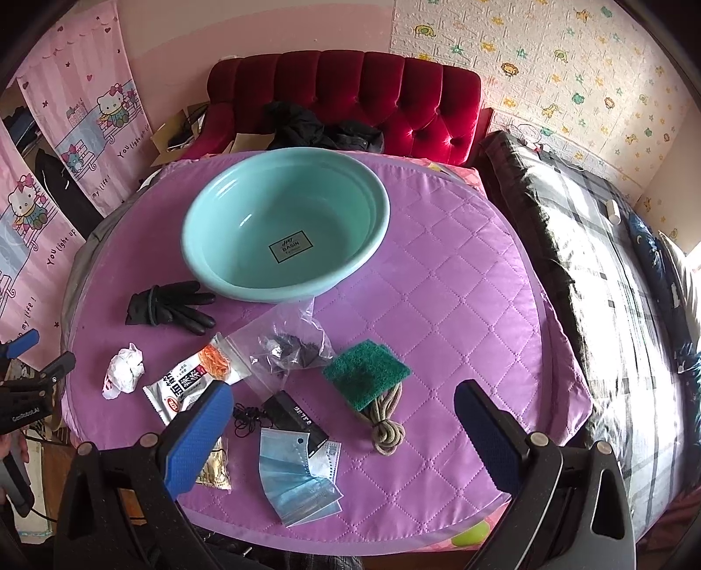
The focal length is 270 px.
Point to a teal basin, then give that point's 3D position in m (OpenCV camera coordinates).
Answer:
(285, 228), at (-0.096, -0.121, 0.412)

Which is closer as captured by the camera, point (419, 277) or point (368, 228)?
point (368, 228)

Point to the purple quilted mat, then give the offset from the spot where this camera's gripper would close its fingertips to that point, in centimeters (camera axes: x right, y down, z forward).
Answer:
[460, 307], offset (15.7, -3.2, 21.8)

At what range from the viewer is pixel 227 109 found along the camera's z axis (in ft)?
2.985

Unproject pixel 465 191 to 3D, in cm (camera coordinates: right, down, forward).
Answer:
(23.3, -22.1, 45.8)

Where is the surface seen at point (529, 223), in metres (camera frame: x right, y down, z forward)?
(0.695, -0.304, 0.812)

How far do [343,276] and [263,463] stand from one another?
0.730 feet

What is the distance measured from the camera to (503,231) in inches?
16.21

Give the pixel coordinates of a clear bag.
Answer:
[285,347]

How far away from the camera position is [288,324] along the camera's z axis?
0.961ft

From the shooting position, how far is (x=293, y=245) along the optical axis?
0.397 m

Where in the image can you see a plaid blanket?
[614,285]

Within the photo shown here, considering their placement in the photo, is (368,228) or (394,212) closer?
(368,228)

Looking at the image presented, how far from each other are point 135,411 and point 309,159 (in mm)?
462

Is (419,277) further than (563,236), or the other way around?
(563,236)

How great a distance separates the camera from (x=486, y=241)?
0.399m

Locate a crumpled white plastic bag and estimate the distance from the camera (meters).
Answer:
[125, 368], 0.265 meters

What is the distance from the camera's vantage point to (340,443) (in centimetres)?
27.5

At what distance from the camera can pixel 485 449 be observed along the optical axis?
78mm

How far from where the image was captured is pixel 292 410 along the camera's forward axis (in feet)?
0.899

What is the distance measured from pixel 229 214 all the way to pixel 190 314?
164mm

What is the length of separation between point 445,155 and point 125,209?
1.227 meters

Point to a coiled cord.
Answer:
(388,428)
